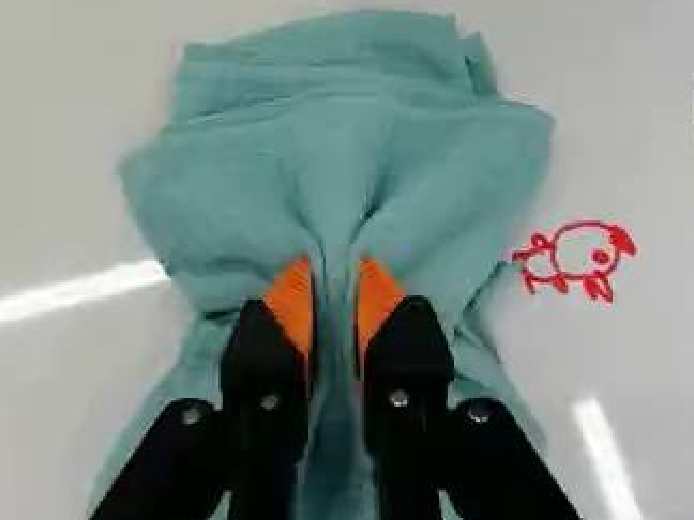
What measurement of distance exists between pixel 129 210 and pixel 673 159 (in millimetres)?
249

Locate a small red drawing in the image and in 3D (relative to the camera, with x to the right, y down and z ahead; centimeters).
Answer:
[572, 257], at (9.8, -0.2, 22.8)

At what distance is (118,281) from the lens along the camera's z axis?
21.5cm

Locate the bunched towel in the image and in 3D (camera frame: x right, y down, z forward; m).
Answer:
(352, 123), at (0.002, -0.055, 0.199)

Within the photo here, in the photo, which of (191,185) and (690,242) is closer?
(191,185)

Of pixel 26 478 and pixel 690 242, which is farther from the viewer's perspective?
pixel 690 242

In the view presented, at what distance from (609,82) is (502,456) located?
20.1 cm

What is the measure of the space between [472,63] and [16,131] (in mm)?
216

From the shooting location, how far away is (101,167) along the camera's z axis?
223 millimetres

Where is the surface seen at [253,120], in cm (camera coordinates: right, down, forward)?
(-3.9, -5.8, 20.6)

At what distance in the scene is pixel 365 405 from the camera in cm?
14.0

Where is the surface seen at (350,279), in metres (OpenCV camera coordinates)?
(0.001, 0.006, 0.187)

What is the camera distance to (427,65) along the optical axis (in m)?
0.228

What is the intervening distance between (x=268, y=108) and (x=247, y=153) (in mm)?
24

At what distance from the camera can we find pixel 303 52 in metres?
0.228

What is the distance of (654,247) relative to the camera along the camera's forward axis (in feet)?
0.756

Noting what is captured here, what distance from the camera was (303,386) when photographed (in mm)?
132

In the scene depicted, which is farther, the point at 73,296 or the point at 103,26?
the point at 103,26

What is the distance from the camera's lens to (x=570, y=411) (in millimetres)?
217
